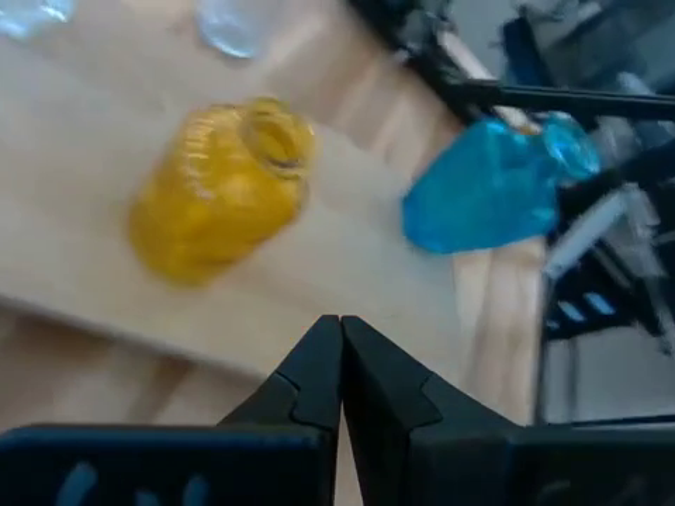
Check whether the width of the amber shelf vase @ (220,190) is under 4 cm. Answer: no
